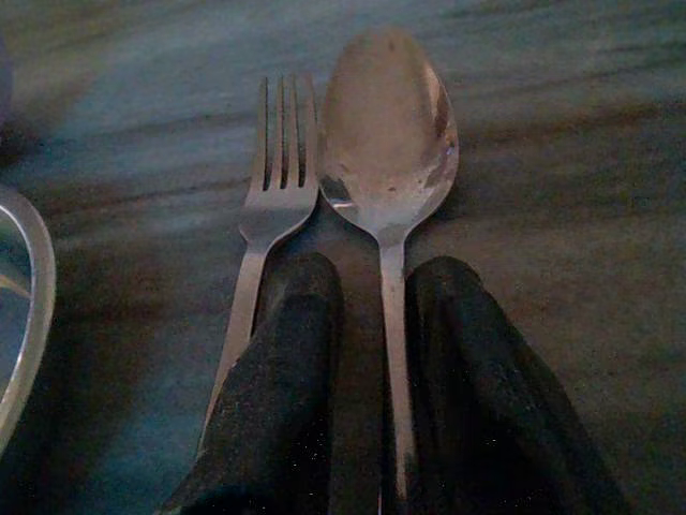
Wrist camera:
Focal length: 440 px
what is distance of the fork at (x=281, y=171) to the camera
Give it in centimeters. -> 13 cm
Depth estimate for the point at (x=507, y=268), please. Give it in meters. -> 0.11 m
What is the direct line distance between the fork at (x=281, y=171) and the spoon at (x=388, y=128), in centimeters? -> 3 cm
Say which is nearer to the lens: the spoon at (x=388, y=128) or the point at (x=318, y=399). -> the point at (x=318, y=399)
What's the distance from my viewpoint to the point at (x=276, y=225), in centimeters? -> 12 cm
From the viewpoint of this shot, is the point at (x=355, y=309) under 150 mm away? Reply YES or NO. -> YES
